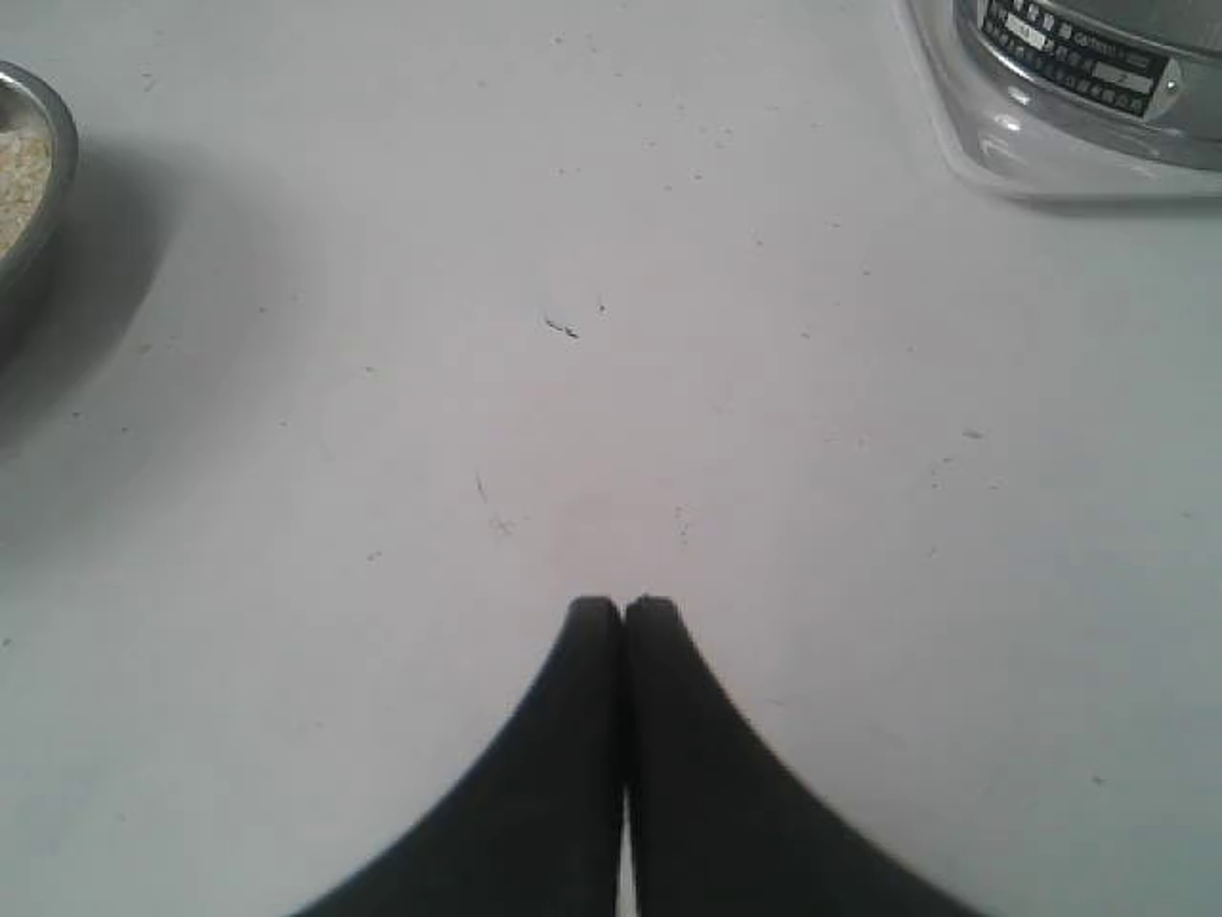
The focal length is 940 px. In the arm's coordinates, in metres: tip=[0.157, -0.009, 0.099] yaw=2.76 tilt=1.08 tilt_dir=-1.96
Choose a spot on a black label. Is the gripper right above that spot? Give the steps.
Black label: at (1096, 67)
Going straight down, the gripper lands at: (612, 899)
Offset right in the picture ~ 0.178 m
Offset up in the picture ~ 0.272 m
Picture right, in the arm's axes = (cos(yaw), sin(yaw)) = (cos(2.76), sin(2.76)) = (-0.928, 0.372)
Picture up, in the arm's axes = (-sin(yaw), cos(yaw)) = (-0.372, -0.928)
Move = offset right * picture right + offset up * picture up = 0.178 * (-0.928, 0.372) + 0.272 * (-0.372, -0.928) = (-0.266, -0.186) m
Target = tip + move = (0.157, -0.009) + (-0.266, -0.186) = (-0.109, -0.195) m
Distance to move = sqrt((-0.266)**2 + (-0.186)**2) = 0.325 m
Lined up (within 0.02 m)? 0.325 >= 0.02, so no
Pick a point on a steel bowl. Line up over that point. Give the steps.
Steel bowl: at (31, 106)
Going straight down, the gripper lands at: (612, 899)
Offset right in the picture ~ -0.218 m
Offset up in the picture ~ 0.267 m
Picture right, in the arm's axes = (cos(yaw), sin(yaw)) = (cos(2.76), sin(2.76)) = (-0.928, 0.372)
Picture up, in the arm's axes = (-sin(yaw), cos(yaw)) = (-0.372, -0.928)
Move = offset right * picture right + offset up * picture up = -0.218 * (-0.928, 0.372) + 0.267 * (-0.372, -0.928) = (0.103, -0.329) m
Target = tip + move = (0.157, -0.009) + (0.103, -0.329) = (0.260, -0.338) m
Distance to move = sqrt(0.103**2 + (-0.329)**2) = 0.345 m
Lined up before moving (within 0.02 m)? 0.345 >= 0.02, so no
